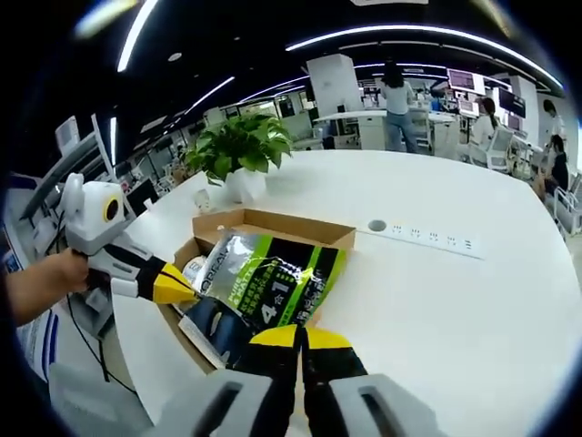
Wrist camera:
**Question:** Check whether the surface at <444, 183> lies at a greater depth than the surface at <188, 125>.
**Answer:** No

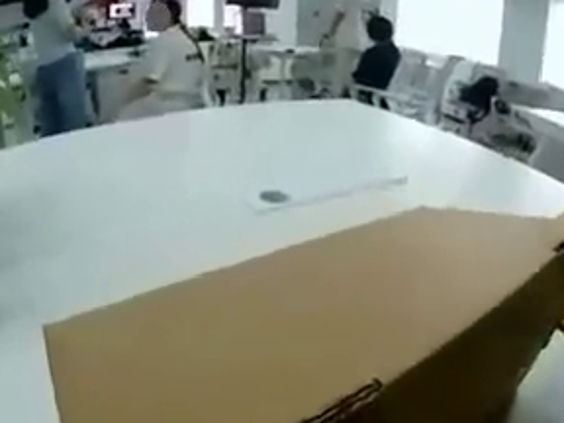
**Question:** Check whether the surface at <94, 271> lies at a greater depth than the surface at <167, 51>.
**Answer:** No

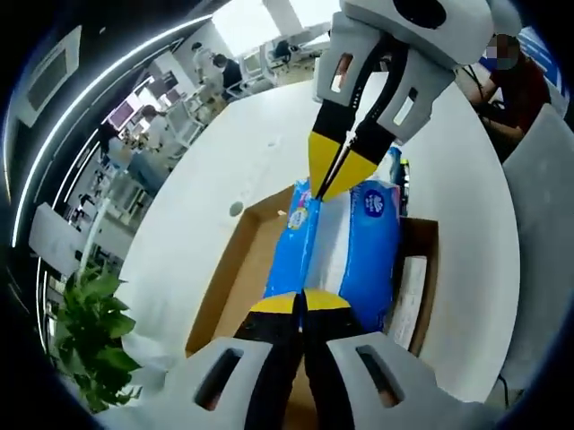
**Question:** Check whether the surface at <305, 129> lies at a greater depth than the surface at <452, 231>.
**Answer:** Yes

